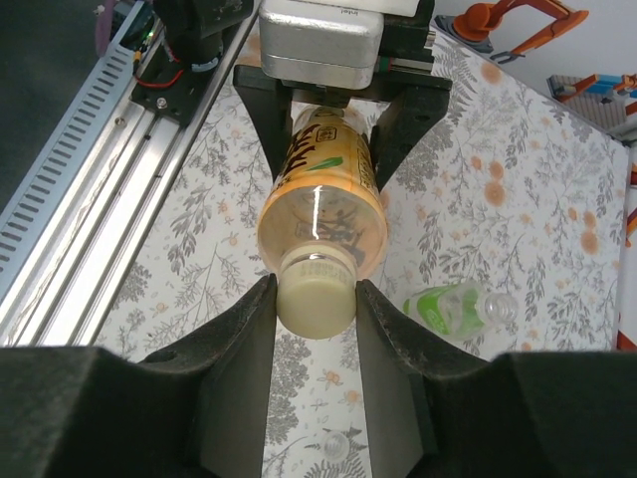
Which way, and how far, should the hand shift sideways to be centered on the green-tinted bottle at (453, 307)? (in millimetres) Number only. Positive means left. -140
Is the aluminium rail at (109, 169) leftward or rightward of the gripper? left
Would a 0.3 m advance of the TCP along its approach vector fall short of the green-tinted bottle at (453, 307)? no
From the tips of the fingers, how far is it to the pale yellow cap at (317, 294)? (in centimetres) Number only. 0.9
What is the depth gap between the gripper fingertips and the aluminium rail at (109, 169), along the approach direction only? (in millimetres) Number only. 254
